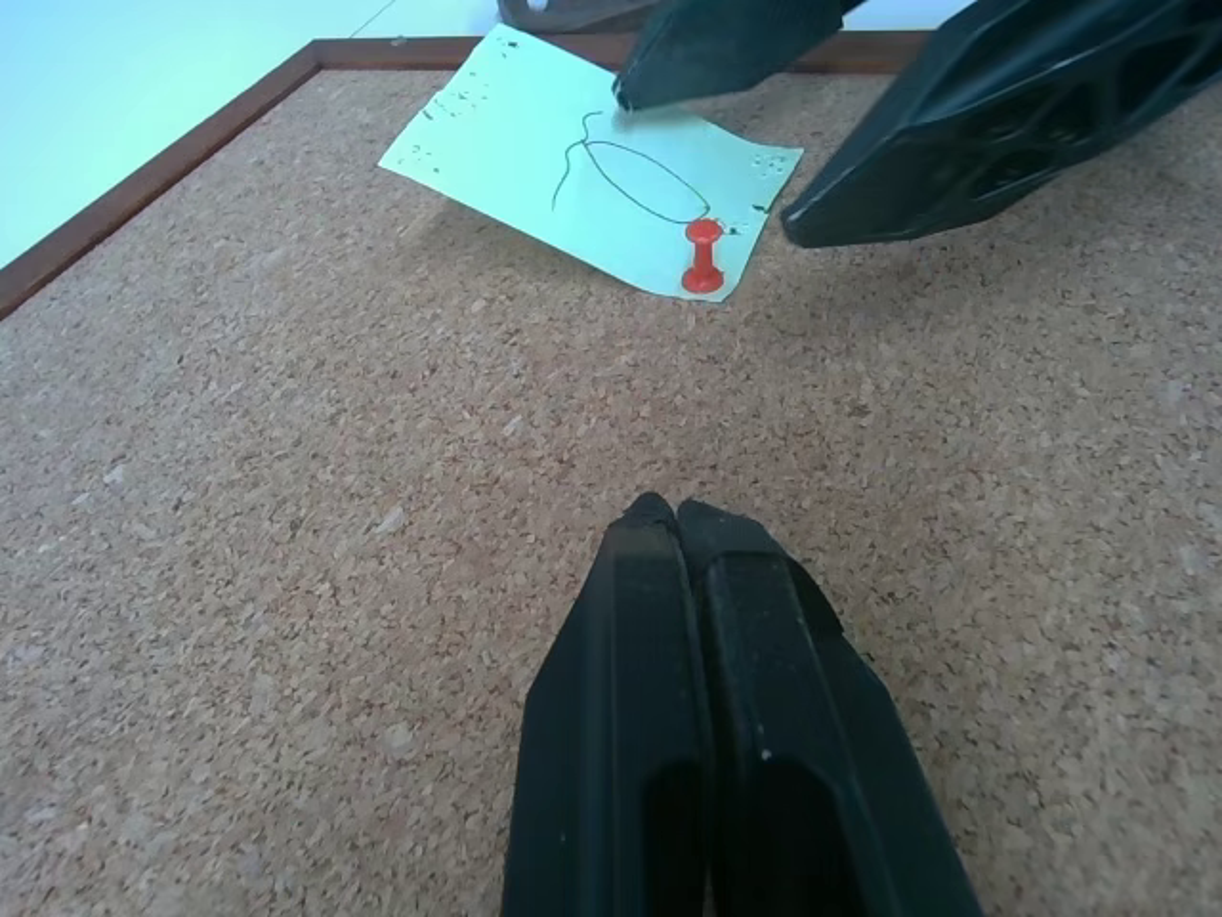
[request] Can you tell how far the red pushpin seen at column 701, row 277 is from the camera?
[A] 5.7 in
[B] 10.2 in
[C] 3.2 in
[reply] [A] 5.7 in
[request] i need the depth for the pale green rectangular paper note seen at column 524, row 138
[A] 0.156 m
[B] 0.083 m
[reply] [A] 0.156 m
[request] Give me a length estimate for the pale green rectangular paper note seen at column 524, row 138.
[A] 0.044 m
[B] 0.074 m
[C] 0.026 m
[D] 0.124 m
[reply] [B] 0.074 m
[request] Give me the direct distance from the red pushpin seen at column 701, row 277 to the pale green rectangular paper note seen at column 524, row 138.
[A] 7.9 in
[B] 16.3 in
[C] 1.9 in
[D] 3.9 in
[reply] [C] 1.9 in
